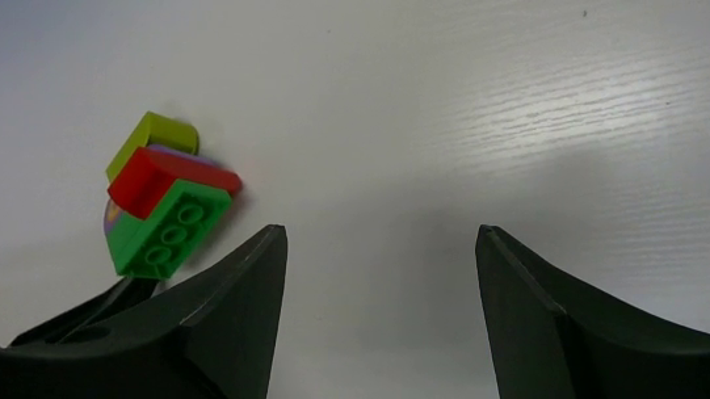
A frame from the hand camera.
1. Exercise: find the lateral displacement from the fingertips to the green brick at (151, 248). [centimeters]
That's 12.1 centimeters left.
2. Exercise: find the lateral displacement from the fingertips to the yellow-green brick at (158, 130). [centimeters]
That's 12.7 centimeters left.
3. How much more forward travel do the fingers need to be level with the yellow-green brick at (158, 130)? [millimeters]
That'd be 124 millimeters.
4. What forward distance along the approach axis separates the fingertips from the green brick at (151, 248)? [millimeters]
Looks like 62 millimeters.
